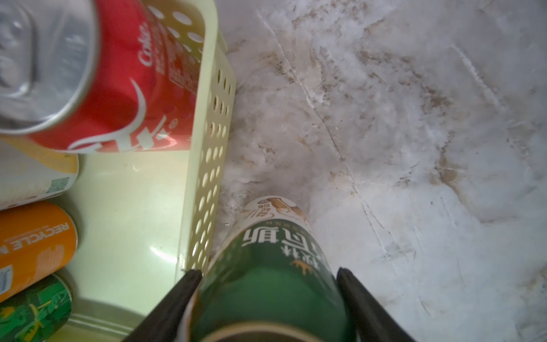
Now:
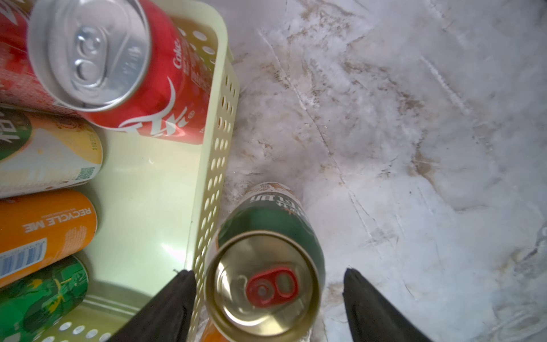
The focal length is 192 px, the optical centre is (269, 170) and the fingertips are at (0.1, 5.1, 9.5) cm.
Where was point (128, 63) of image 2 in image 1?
[66, 61]
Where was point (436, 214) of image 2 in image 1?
[459, 227]
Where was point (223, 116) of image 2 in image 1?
[216, 121]
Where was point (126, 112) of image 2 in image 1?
[73, 131]
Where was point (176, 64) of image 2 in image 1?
[144, 60]
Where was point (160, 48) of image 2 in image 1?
[115, 36]
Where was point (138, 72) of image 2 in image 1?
[81, 73]
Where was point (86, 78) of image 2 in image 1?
[8, 83]
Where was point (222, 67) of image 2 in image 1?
[211, 60]
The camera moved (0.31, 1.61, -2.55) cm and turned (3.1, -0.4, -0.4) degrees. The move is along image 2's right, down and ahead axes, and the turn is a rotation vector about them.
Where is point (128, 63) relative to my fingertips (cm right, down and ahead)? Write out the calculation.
In image 1: (66, 61)
Lens distortion: small
With the camera's turn undone = (66, 61) rotated by (-3.1, 0.4, 0.4) degrees = (75, 74)
Parallax in x = 75 - 128 = -53 px
Pixels from centre = 75 - 269 = -194 px
Depth = (focal length * move right - pixels from centre * move ahead) / parallax = (192 * 0.31 - (-194) * (-2.55)) / (-53) = (59.52 - 494.7) / (-53) = -435.18 / (-53) = 8.2 cm
Right of the camera ≈ -6.1 cm
Down from the camera ≈ -4.3 cm
Offset = (right, down, depth) - fingertips = (-6.1, -4.3, 8.2) - (0.1, 5.1, 9.5) = (-6.2, -9.4, -1.3) cm
Would closing now pinch that exact spot? no
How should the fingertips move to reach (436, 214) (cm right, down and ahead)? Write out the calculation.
In image 1: (459, 227)
Lens distortion: small
With the camera's turn undone = (459, 227) rotated by (-3.1, 0.4, 0.4) degrees = (465, 240)
Parallax in x = 465 - 436 = 29 px
Pixels from centre = 465 - 269 = 196 px
Depth = (focal length * move right - pixels from centre * move ahead) / parallax = (192 * 0.31 - 196 * (-2.55)) / 29 = (59.52 - (-499.8)) / 29 = 559.32 / 29 = 19.3 cm
Right of the camera ≈ 16.8 cm
Down from the camera ≈ 4.2 cm
Offset = (right, down, depth) - fingertips = (16.8, 4.2, 19.3) - (0.1, 5.1, 9.5) = (16.7, -0.9, 9.8) cm
Would closing now pinch that exact spot? no
